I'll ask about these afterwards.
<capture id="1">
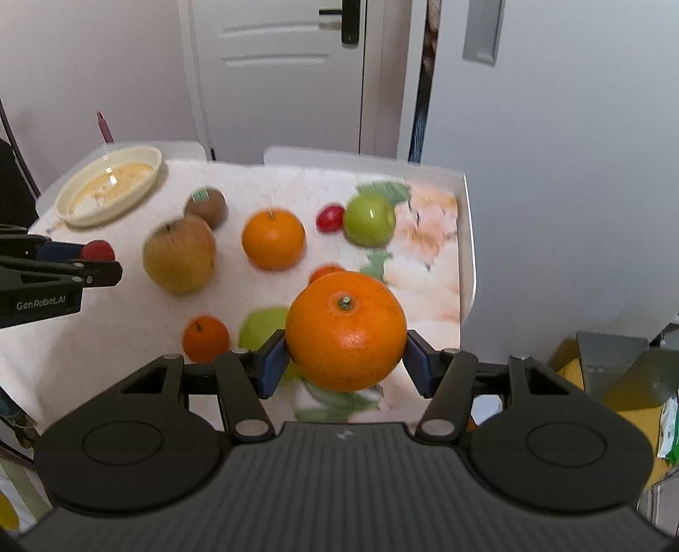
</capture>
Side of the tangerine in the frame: left.
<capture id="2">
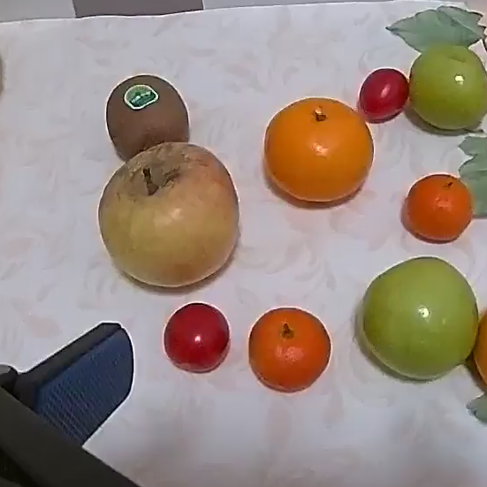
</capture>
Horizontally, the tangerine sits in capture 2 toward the right.
